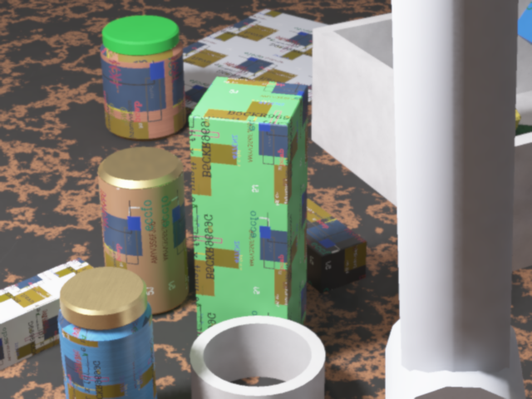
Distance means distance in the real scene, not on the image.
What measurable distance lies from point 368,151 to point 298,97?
312 millimetres

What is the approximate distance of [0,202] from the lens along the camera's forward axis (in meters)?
1.178

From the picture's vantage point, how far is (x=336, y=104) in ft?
4.019

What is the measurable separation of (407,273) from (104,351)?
0.716 feet

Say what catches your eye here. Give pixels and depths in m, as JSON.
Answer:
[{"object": "box", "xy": [249, 200], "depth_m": 0.882}, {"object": "can", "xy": [146, 221], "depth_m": 0.965}]

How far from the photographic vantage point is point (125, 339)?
2.664ft

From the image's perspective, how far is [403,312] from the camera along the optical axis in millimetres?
728

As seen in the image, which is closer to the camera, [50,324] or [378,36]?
[50,324]

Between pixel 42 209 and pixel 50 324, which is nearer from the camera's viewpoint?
pixel 50 324

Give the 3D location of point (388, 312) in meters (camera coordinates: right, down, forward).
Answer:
(0.098, 0.091, 1.013)

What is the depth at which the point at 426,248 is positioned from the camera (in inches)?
26.98

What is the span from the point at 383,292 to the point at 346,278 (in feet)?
0.108

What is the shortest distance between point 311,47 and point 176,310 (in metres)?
0.572

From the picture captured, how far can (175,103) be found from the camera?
128.0 cm

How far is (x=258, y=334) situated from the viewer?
92.1 centimetres

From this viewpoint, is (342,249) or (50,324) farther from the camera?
(342,249)

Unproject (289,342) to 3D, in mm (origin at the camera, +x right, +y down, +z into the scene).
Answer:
(17, 104, 916)

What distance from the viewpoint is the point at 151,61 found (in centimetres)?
124.2
